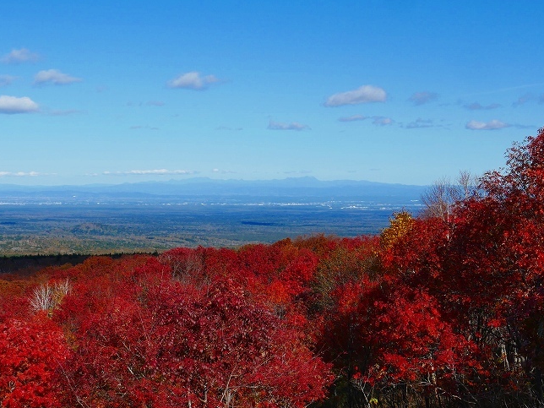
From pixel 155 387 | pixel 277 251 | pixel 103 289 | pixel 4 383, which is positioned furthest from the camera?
pixel 277 251

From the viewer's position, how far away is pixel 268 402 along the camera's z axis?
1662 cm

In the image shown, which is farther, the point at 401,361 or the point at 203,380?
the point at 401,361

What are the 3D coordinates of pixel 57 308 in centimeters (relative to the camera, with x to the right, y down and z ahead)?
(-1793, 876, 4559)

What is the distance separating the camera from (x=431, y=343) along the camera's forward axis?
852 inches

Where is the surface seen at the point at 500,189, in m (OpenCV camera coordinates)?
(8.01, -0.47, 19.75)

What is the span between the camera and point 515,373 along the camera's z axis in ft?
54.4

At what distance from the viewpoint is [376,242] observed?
54.7 meters

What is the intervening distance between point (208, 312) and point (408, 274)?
591 inches

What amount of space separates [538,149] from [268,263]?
145 feet

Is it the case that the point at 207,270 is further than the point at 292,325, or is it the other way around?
the point at 207,270

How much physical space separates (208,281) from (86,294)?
1465 centimetres

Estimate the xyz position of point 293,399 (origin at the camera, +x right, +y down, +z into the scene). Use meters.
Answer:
(0.77, 6.99, 19.42)

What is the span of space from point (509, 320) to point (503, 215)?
165 inches

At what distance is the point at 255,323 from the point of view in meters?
11.1

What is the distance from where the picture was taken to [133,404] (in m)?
16.1

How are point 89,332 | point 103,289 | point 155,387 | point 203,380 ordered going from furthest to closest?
1. point 103,289
2. point 89,332
3. point 155,387
4. point 203,380

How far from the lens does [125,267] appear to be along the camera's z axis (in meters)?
72.5

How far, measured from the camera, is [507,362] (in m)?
20.5

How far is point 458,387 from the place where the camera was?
19.1 metres

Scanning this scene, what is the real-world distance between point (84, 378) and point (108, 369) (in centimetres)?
161

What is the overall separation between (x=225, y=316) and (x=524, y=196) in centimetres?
1236

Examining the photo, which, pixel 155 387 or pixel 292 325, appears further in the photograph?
pixel 292 325
